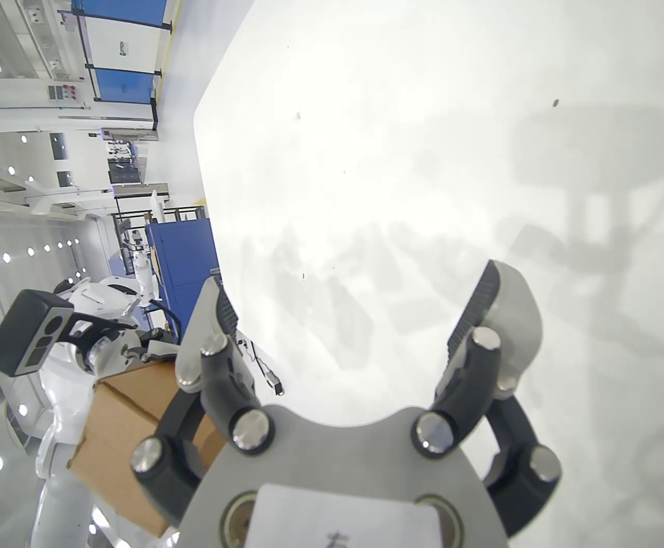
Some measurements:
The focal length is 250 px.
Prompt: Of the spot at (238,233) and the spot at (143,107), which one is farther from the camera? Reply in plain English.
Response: That's the spot at (143,107).

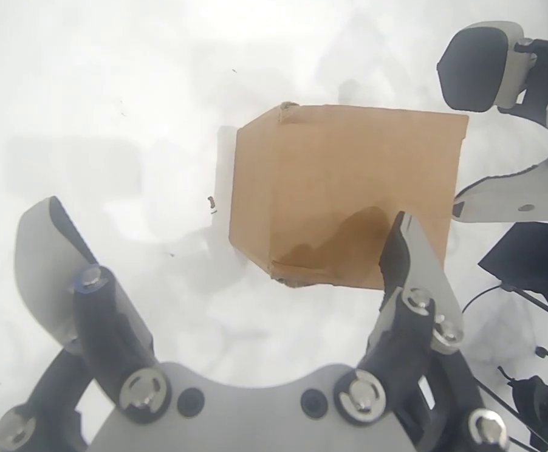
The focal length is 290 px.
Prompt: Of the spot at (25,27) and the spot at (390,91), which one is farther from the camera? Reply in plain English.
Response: That's the spot at (390,91).

